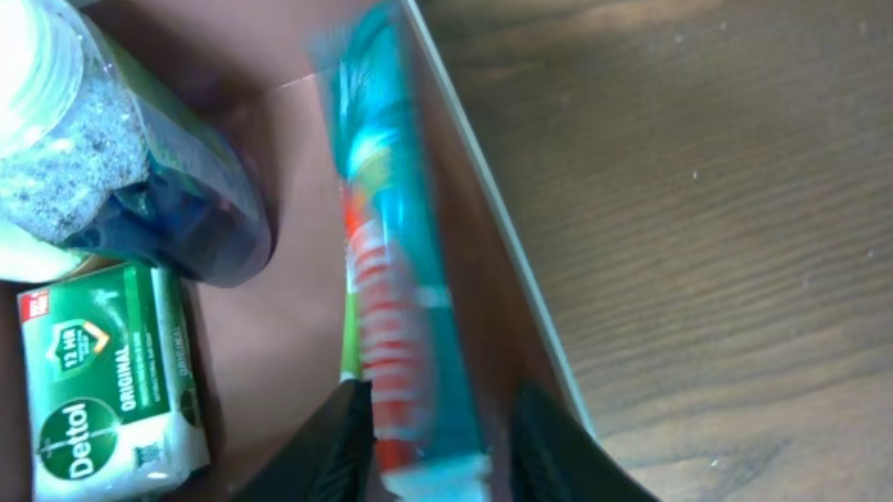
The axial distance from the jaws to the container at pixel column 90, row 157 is 50 millimetres.
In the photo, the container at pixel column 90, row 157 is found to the left of the gripper.
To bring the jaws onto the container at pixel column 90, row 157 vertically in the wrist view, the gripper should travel 33 millimetres up.
